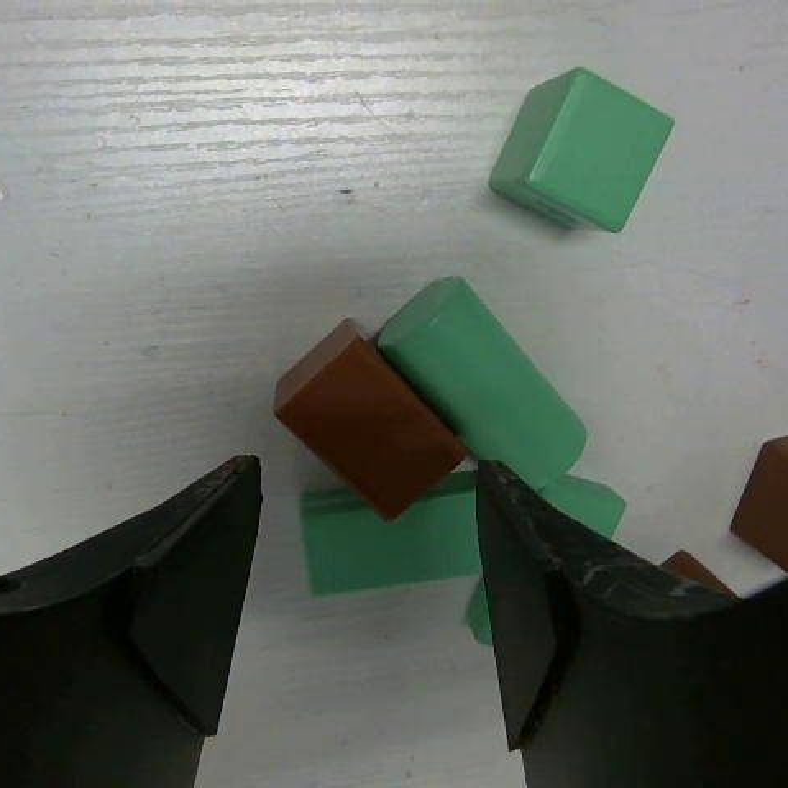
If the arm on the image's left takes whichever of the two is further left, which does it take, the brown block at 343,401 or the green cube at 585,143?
The brown block

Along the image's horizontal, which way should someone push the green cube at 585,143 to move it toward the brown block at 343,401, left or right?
Left

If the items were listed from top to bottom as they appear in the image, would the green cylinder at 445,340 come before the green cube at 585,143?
No

